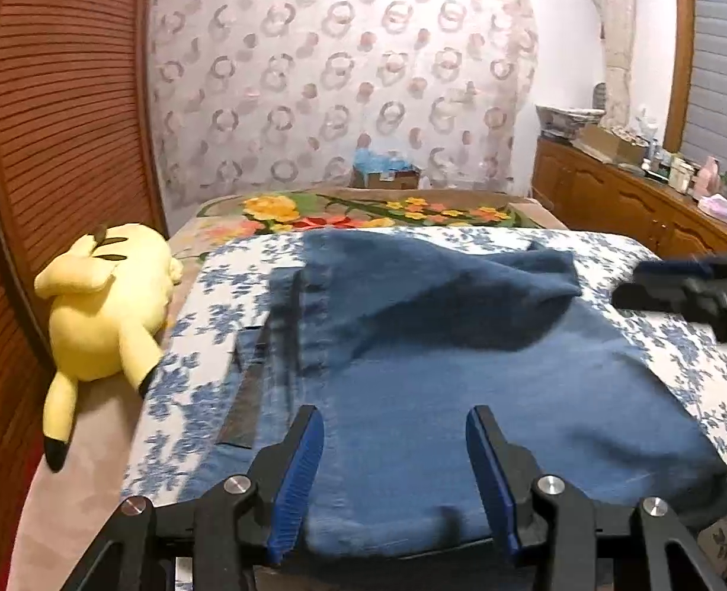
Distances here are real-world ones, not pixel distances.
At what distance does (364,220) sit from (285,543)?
1.23 metres

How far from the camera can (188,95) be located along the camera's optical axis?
5.586 ft

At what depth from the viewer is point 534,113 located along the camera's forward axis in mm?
1982

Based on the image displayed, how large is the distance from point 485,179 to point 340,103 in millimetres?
1017

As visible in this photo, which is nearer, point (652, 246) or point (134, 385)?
point (134, 385)

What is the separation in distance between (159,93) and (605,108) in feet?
8.69

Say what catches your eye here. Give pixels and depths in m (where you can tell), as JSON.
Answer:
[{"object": "bed", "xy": [718, 403]}, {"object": "wooden slatted door", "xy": [54, 124]}, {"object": "yellow plush toy", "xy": [108, 308], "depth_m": 0.460}]

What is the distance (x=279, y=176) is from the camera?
2058 millimetres

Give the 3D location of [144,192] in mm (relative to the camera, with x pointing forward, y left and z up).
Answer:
(1037, 736, 356)

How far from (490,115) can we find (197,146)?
175.6 centimetres

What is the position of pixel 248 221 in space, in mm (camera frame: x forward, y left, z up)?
(1190, 393, 253)

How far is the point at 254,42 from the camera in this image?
5.280 feet

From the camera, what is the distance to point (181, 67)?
1.60 meters

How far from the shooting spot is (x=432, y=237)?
461 mm

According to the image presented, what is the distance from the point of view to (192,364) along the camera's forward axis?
264mm

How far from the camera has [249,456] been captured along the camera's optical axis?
0.592ft

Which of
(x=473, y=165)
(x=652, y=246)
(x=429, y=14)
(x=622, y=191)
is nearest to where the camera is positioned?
(x=652, y=246)

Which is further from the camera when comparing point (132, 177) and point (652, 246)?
point (652, 246)
